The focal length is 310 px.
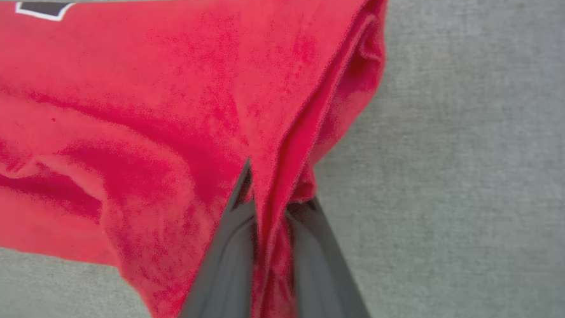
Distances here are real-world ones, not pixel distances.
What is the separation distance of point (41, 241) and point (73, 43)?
0.110 m

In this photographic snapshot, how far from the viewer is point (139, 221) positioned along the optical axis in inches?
5.46

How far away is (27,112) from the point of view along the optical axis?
153mm

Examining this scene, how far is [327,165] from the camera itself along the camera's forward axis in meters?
0.138

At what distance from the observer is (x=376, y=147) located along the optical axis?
0.438 ft

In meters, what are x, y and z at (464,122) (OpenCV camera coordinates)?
(0.073, -0.015, 0.127)

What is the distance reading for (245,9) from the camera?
0.127m

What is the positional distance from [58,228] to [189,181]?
83 mm

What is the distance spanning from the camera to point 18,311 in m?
0.188

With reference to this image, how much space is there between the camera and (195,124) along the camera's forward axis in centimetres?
14.0

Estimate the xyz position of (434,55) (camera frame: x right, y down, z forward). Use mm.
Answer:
(62, -42, 127)

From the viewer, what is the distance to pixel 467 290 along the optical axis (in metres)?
0.134

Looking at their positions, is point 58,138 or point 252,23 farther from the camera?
point 58,138

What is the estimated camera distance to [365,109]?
13.3 centimetres

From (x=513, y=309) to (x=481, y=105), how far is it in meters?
0.085

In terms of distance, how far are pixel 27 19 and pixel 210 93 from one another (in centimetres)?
11.1

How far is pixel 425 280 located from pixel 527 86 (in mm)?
88

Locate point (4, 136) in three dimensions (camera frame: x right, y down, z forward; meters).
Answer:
(-0.151, -0.012, 0.158)

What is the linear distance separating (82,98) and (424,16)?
0.162 m
